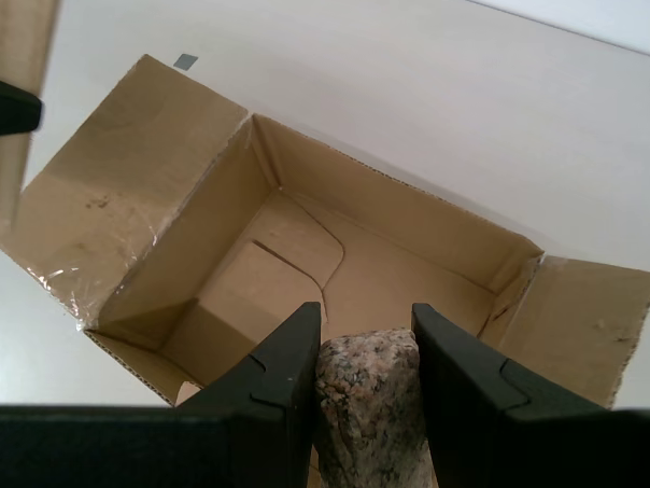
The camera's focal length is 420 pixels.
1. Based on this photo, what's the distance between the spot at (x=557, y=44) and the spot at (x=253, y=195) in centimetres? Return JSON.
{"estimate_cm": 38.1}
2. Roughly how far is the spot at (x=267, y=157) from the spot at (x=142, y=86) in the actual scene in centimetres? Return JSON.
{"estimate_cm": 11.9}
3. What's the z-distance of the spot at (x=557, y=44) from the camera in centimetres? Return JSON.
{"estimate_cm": 46.4}
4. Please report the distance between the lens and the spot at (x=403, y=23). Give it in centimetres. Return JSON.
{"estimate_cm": 50.4}
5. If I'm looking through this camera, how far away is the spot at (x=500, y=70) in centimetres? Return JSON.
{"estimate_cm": 45.9}
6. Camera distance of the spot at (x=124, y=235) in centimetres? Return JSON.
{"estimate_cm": 28.3}
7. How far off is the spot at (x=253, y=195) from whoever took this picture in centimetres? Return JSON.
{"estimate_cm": 39.0}
